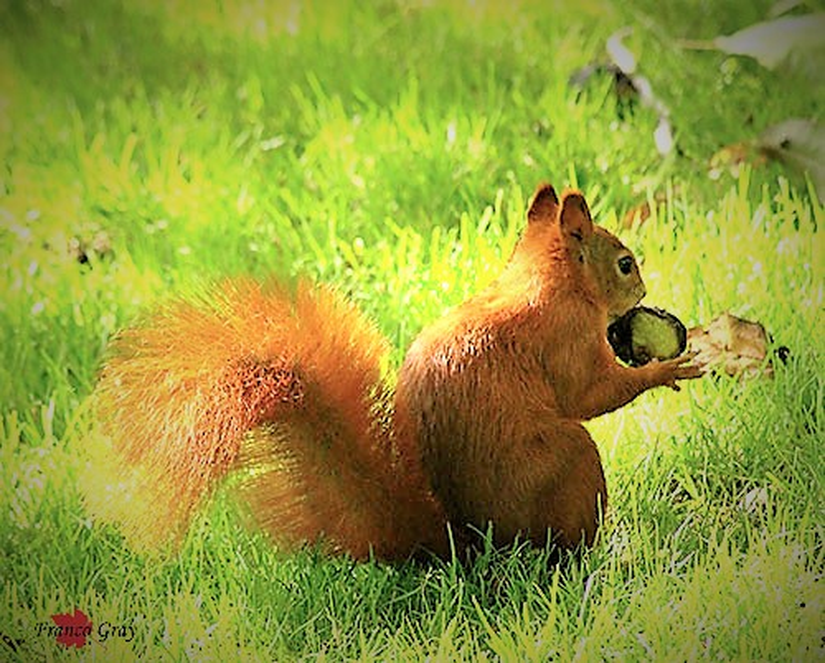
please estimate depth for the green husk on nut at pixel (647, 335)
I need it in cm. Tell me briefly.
Maybe 109.6 cm.
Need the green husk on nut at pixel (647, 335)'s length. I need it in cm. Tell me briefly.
I'd guess 4.1 cm.
